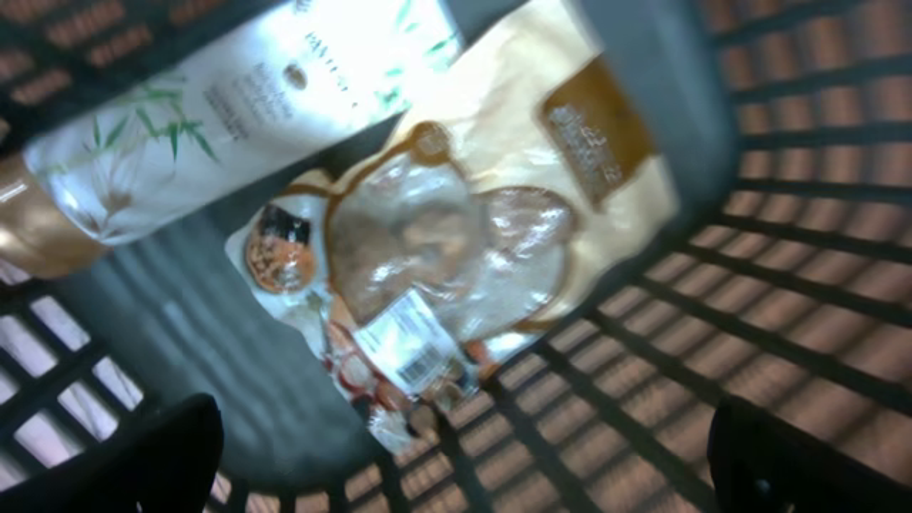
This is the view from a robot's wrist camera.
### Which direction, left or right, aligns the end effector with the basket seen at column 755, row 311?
right

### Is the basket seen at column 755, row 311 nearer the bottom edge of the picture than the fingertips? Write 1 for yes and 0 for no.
0

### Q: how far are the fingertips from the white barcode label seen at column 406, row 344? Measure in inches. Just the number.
5.5

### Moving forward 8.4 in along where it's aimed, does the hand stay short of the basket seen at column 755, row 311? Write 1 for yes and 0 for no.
0

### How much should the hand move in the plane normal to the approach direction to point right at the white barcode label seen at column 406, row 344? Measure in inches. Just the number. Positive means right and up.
-1.0, -2.7

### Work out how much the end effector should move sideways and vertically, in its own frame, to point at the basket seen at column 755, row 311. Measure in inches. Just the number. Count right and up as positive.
5.5, -1.8

